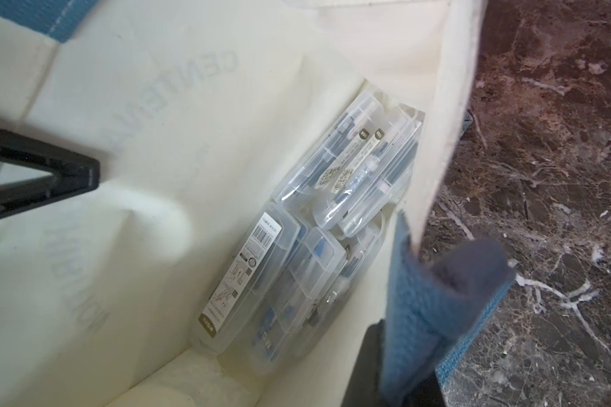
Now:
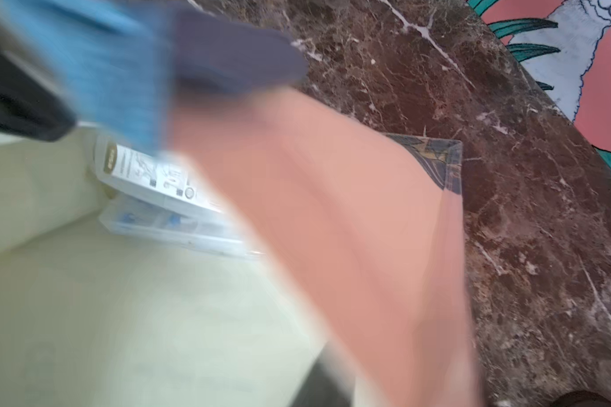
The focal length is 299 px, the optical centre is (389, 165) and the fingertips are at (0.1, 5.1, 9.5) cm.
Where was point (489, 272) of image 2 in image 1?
[550, 99]
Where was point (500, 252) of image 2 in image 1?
[554, 72]
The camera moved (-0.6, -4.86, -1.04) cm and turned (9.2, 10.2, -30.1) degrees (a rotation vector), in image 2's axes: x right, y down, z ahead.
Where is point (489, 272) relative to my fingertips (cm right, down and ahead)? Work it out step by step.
In image 1: (550, 99)
Lens distortion: small, but non-square pixels can throw off triangulation
Depth ~ 32.2 cm
Right of the camera ~ 10.8 cm
Down from the camera ~ 10.7 cm
Offset = (right, down, depth) - fingertips = (10.8, 10.7, 32.2) - (0.1, 5.1, 9.5) = (10.7, 5.6, 22.7) cm
Would the fingertips close on that exact spot? no
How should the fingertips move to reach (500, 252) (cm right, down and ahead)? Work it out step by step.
In image 1: (554, 72)
Lens distortion: small, but non-square pixels can throw off triangulation
Depth ~ 32.9 cm
Right of the camera ~ 12.2 cm
Down from the camera ~ 8.9 cm
Offset = (right, down, depth) - fingertips = (12.2, 8.9, 32.9) - (0.1, 5.1, 9.5) = (12.1, 3.8, 23.4) cm
Would the fingertips close on that exact spot? no
